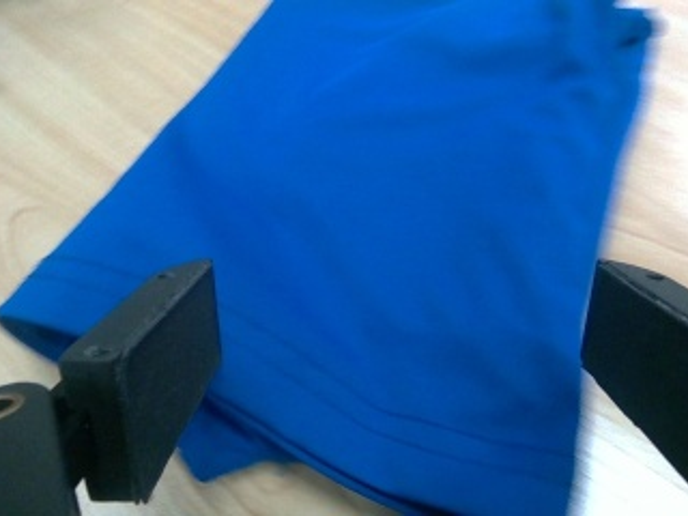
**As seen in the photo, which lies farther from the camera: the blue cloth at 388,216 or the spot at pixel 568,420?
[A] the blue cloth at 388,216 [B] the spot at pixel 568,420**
A

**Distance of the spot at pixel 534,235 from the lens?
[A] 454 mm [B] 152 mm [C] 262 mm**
B

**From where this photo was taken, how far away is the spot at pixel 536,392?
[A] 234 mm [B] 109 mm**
B

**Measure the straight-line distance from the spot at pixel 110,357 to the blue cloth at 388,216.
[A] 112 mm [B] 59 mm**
A

